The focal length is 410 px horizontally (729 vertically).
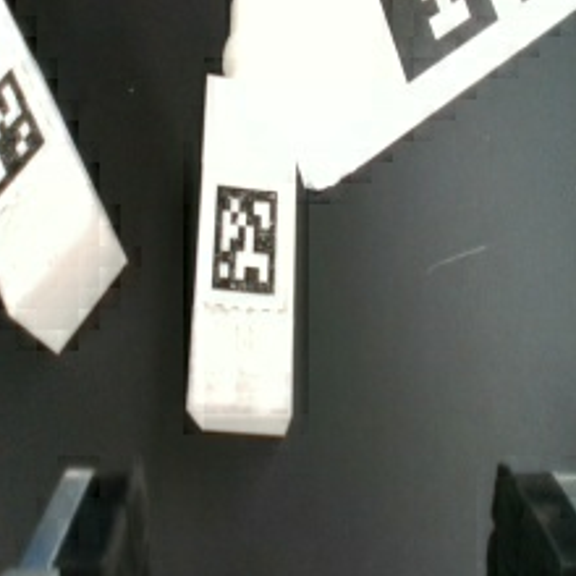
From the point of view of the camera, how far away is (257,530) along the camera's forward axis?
5.68 inches

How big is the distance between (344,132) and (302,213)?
27mm

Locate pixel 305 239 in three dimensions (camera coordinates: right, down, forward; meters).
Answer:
(0.007, -0.011, 0.162)

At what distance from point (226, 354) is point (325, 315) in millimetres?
50

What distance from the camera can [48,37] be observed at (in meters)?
0.171

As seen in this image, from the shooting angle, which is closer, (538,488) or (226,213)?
(538,488)

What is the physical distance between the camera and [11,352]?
5.90 inches

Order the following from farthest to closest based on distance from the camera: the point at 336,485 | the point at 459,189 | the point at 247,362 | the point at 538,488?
the point at 459,189 > the point at 336,485 > the point at 247,362 > the point at 538,488

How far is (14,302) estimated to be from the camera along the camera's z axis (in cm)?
12.2

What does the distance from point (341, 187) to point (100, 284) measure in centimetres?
9.3

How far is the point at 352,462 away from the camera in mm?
150

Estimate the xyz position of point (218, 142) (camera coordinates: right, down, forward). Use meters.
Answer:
(-0.022, -0.026, 0.131)

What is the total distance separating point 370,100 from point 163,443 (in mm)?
112

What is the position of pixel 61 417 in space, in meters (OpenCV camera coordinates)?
(-0.080, 0.026, 0.147)

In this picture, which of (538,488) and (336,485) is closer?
(538,488)

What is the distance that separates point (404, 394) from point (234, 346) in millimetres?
70

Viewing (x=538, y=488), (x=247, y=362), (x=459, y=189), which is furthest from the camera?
(x=459, y=189)

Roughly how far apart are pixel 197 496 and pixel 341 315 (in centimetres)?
6.4

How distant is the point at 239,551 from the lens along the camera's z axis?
0.143 m

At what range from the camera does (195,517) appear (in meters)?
0.144

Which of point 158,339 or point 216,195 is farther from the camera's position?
point 158,339

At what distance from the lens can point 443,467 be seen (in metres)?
0.151

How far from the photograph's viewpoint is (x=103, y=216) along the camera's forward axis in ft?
0.448
